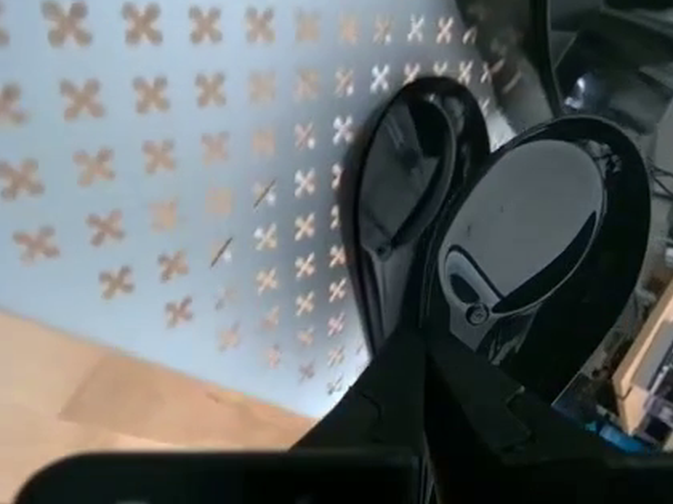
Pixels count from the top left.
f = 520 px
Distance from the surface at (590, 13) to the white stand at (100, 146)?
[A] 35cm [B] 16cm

B

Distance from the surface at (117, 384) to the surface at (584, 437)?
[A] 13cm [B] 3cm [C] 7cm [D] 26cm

D

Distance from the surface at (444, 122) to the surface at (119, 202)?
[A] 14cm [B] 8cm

B

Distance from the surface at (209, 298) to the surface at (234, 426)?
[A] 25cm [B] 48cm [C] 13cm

A

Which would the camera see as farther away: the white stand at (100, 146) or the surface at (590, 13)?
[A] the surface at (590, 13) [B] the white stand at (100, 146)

A

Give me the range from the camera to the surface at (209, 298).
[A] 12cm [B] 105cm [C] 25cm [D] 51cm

A

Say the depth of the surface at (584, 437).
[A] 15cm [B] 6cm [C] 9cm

B

